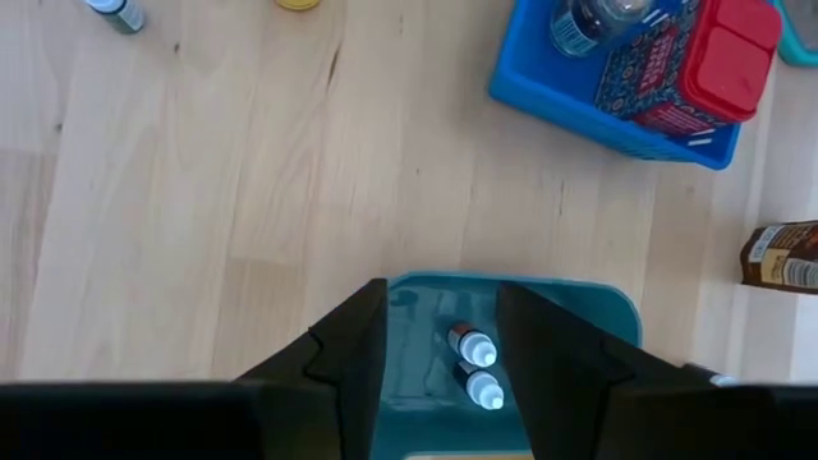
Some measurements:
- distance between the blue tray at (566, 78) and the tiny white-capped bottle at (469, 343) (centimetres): 18.9
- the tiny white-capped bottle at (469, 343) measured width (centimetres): 1.8
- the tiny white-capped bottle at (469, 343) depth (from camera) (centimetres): 23.5
